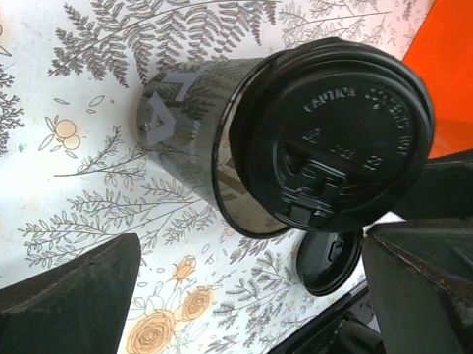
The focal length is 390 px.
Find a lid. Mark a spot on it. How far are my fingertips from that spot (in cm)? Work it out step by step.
Where the fingertips would meet: pixel (251, 245), depth ≈ 14.9 cm
Lid: pixel (332, 130), depth ≈ 15.2 cm
Ahead = object depth - fingertip depth = 15.2 - 14.9 = 0.3 cm
Right of the fingertips ≈ 3.2 cm
Down from the fingertips ≈ -4.5 cm
Total distance = √(ahead² + right² + down²) = √(0.3² + 3.2² + (-4.5)²) = 5.5 cm
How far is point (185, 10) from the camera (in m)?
0.221
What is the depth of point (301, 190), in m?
0.165
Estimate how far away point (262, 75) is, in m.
0.149
